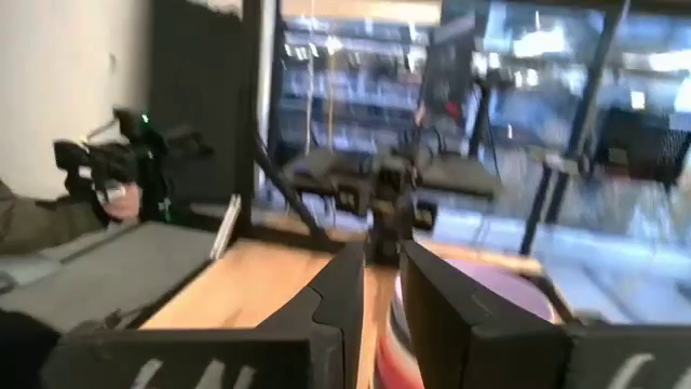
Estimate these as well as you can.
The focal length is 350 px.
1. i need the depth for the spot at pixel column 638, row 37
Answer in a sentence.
The distance from the camera to the spot at pixel column 638, row 37 is 328.2cm.
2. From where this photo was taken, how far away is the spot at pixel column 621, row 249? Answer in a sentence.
In camera coordinates, the spot at pixel column 621, row 249 has a depth of 363.8cm.
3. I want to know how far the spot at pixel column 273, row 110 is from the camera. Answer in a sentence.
From the lens, the spot at pixel column 273, row 110 is about 387.3cm away.
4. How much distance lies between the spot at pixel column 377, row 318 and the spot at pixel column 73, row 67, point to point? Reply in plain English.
Straight-line distance, the spot at pixel column 377, row 318 to the spot at pixel column 73, row 67: 298.3cm.
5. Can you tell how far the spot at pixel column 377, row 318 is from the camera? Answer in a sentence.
Measured from the camera, the spot at pixel column 377, row 318 is 63.6cm away.
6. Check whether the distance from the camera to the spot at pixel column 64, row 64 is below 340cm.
Yep.
